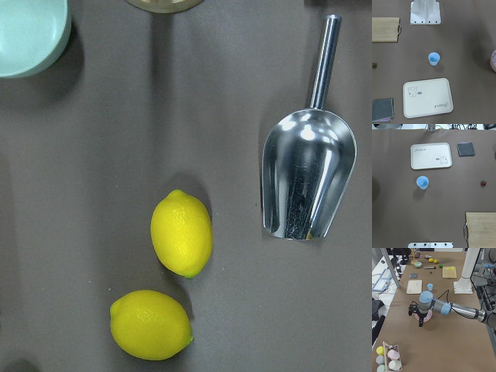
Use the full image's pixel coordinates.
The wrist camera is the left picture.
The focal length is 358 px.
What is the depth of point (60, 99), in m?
0.413
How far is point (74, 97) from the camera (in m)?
0.413
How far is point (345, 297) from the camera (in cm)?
41.7
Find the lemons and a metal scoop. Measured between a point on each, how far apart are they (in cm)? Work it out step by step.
Lemons: at (182, 233), depth ≈ 35.7 cm
Metal scoop: at (308, 182), depth ≈ 38.6 cm
Gap across the image ≈ 14.3 cm
Depth gap = 38.6 - 35.7 = 2.9 cm
Distance = sqrt(gap across the image^2 + depth gap^2) = sqrt(14.3^2 + 2.9^2) = 14.6 cm
